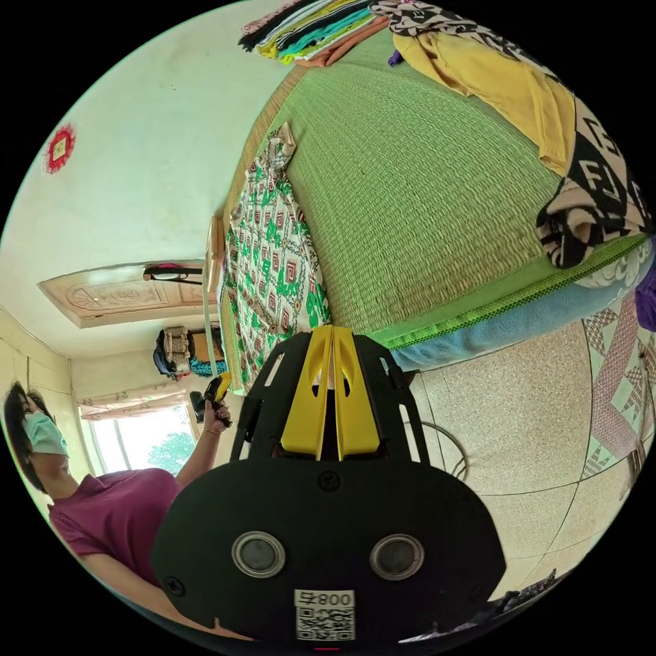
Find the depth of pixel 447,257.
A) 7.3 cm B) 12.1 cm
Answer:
B
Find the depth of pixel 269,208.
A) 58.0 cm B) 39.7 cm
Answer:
B
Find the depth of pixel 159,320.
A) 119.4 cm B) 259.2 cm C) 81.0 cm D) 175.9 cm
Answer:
D
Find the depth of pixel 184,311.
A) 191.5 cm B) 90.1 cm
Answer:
A
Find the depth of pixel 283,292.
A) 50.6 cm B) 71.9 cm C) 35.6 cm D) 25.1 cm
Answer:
C
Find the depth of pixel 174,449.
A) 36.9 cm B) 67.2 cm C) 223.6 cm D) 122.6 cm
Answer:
C
